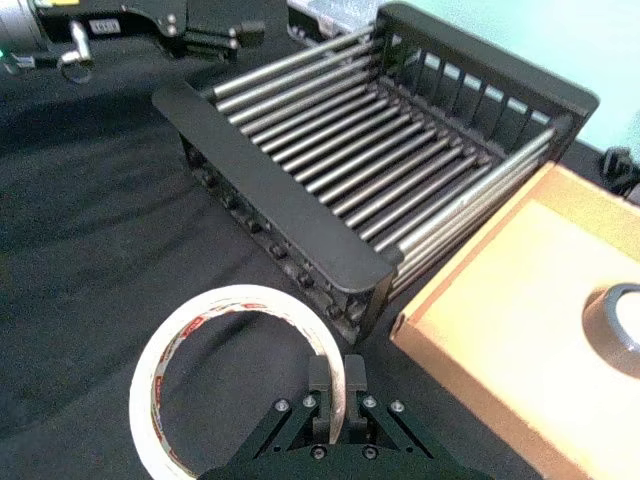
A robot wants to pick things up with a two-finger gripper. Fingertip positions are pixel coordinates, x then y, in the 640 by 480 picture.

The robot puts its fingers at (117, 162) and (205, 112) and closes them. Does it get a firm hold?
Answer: No

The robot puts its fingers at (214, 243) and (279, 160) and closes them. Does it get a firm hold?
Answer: Yes

